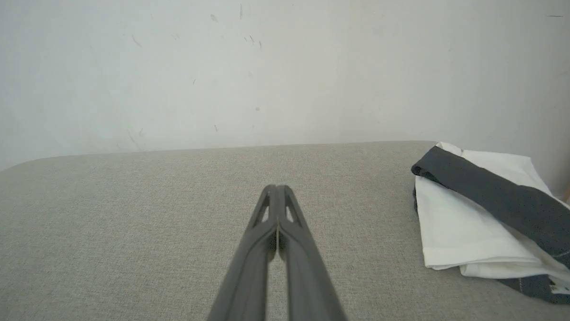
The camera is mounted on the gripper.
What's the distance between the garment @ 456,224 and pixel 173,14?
63.7 centimeters
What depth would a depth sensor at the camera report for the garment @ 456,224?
22.8 centimeters
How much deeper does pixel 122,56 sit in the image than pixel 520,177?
29.5 centimeters
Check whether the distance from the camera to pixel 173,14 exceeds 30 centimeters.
Yep
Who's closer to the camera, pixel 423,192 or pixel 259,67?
Pixel 423,192
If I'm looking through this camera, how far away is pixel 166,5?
50.2 centimeters
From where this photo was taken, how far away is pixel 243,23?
51.3 centimeters
